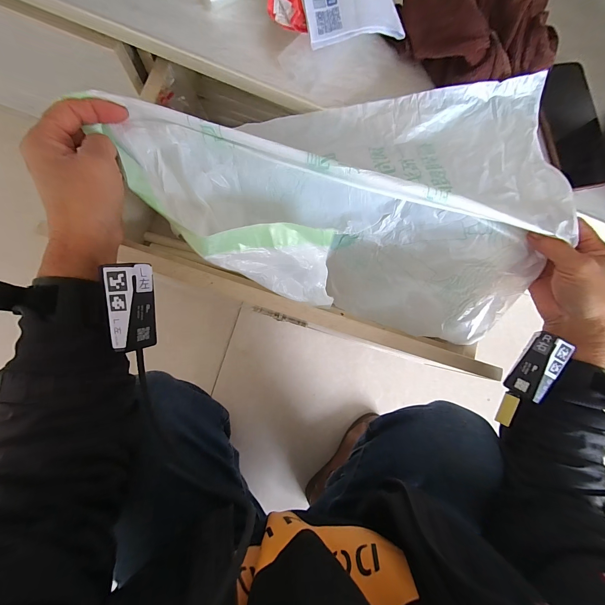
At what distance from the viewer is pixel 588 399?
268 millimetres

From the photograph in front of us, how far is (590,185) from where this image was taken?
370 mm

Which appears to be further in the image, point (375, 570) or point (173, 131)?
point (173, 131)

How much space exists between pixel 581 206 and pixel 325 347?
481 mm

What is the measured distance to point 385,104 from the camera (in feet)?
1.017

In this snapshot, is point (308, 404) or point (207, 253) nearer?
point (207, 253)

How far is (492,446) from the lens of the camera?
286mm

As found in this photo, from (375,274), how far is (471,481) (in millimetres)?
258

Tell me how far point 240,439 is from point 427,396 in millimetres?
452

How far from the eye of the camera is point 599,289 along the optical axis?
0.270m

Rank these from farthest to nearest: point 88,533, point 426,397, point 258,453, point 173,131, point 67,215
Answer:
1. point 426,397
2. point 258,453
3. point 173,131
4. point 67,215
5. point 88,533

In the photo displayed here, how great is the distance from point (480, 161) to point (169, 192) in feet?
1.095

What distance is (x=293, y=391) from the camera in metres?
0.615

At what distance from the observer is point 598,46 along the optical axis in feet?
1.292

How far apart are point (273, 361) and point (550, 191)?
0.533 m

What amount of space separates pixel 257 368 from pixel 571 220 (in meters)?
0.557

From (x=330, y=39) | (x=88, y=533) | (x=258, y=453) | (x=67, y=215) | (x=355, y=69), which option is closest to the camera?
(x=88, y=533)

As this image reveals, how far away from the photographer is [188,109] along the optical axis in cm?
39.1

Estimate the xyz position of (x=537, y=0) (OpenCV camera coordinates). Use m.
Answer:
(0.253, -0.325, 0.293)

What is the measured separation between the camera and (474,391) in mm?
672

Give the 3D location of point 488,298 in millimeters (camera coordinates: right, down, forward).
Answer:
(245, -6, 358)

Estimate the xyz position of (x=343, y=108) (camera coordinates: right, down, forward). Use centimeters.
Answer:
(4.6, -22.2, 31.1)

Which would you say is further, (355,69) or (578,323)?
(355,69)
